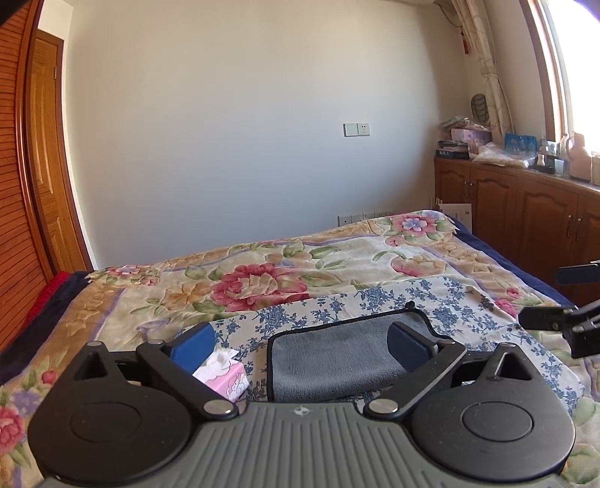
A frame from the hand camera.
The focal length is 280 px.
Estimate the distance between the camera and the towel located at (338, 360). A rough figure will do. Somewhere near 0.4 metres.
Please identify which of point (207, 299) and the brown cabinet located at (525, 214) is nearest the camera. The nearer one is point (207, 299).
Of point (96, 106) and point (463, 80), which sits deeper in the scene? Point (463, 80) is farther.
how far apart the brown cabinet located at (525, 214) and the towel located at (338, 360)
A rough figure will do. Approximately 1.2 metres.
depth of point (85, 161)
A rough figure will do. 1.3 metres or so.
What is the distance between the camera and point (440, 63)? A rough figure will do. Roughly 1.4 metres from the viewpoint.
